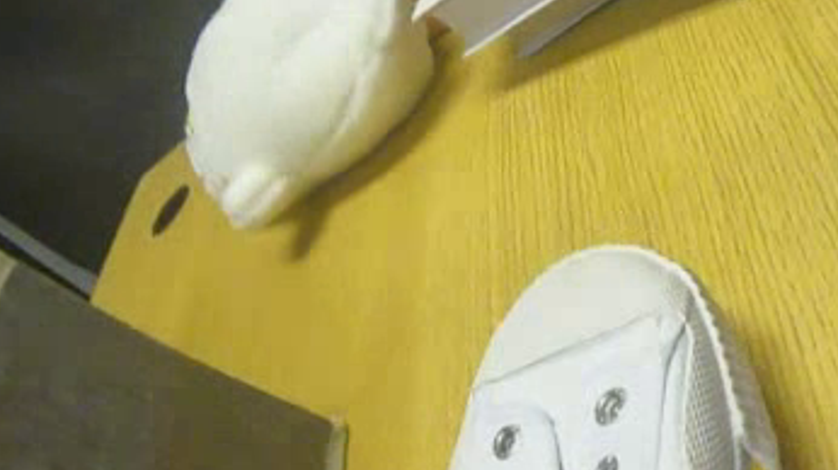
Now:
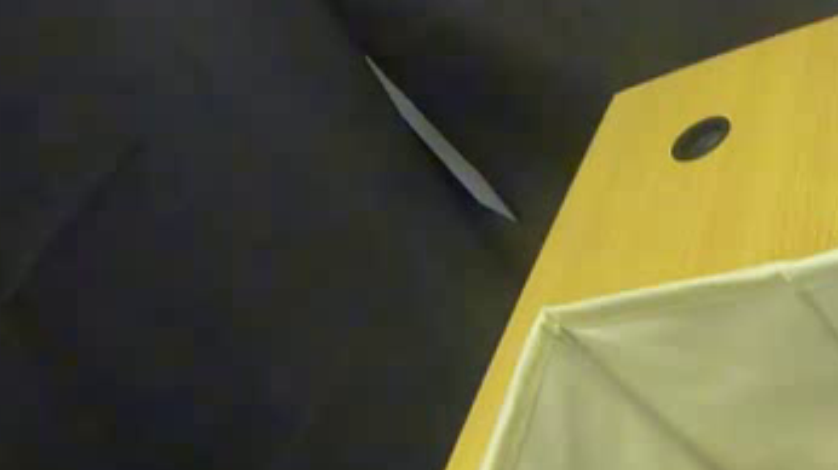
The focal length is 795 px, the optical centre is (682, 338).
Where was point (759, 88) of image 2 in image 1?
hidden
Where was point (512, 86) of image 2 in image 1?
[70, 190]
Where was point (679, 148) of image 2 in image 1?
[158, 224]
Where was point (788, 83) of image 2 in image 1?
hidden
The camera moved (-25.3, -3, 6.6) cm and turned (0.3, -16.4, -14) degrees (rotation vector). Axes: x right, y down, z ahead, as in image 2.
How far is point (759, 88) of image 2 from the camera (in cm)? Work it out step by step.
Same point in image 1: hidden, so can't triangulate
Estimated depth ≈ 67.2 cm
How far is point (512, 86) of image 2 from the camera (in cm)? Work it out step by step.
Same point in image 1: (70, 190)
Lens distortion: too large to triangulate
Estimated depth ≈ 88.8 cm
